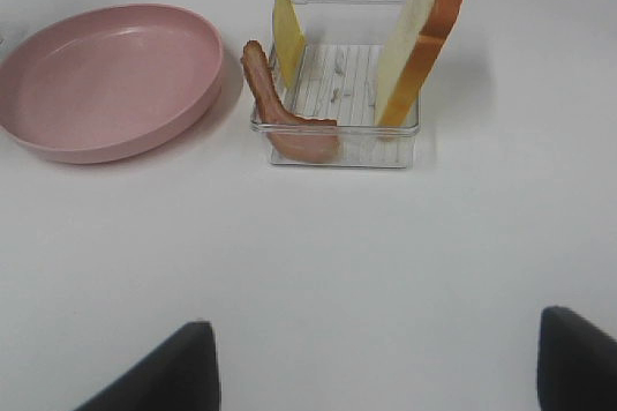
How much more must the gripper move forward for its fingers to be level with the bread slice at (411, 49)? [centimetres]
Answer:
Around 34.3 cm forward.
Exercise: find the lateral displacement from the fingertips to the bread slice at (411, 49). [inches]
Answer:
Approximately 1.5 in to the right.
